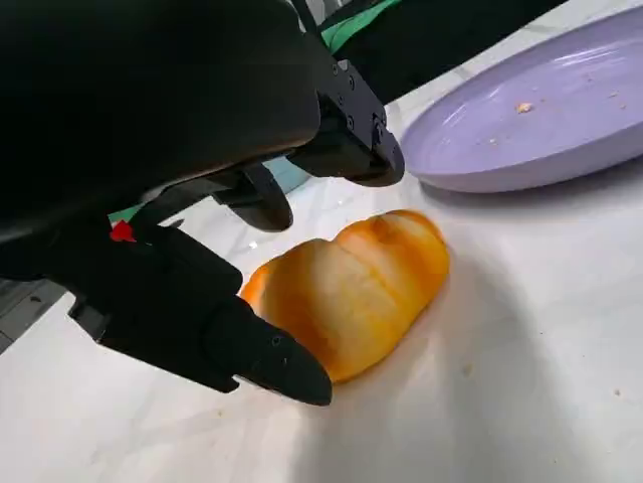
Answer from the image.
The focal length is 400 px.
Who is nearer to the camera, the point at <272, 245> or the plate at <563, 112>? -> The plate at <563, 112>.
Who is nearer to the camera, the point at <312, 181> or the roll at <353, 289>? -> The roll at <353, 289>.
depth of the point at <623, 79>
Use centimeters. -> About 23.7 cm.
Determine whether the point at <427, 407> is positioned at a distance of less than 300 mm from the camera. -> Yes.
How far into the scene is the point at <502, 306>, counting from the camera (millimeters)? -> About 153 mm.
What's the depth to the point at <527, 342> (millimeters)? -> About 134 mm.
